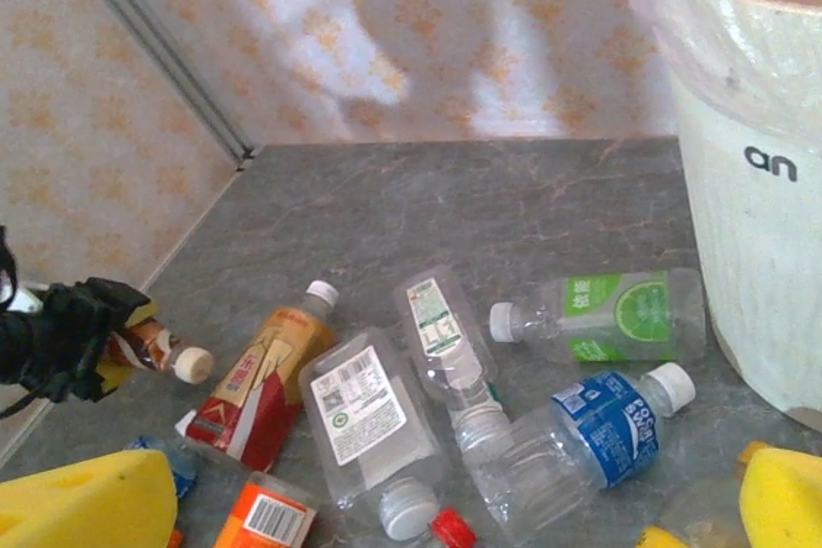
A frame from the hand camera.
The side offset from the fingertips to the bin at 781,16 works out to 10 centimetres to the right.
The forward offset of the bin at 781,16 from the gripper's fingertips along the tool axis is 11 centimetres.
